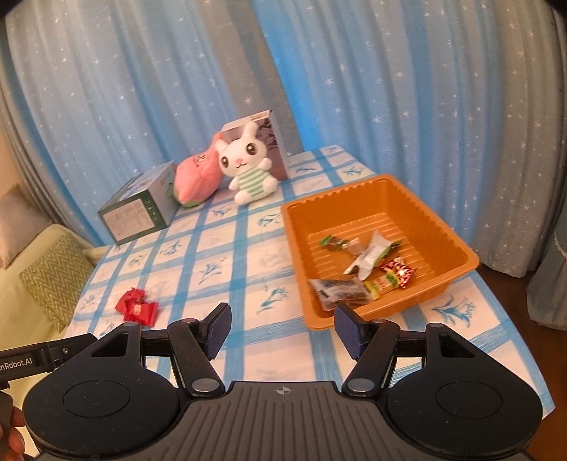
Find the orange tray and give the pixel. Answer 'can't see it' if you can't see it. 439,227
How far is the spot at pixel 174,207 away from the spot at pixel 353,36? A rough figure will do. About 75 cm
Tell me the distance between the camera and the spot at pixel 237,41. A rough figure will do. About 60 cm
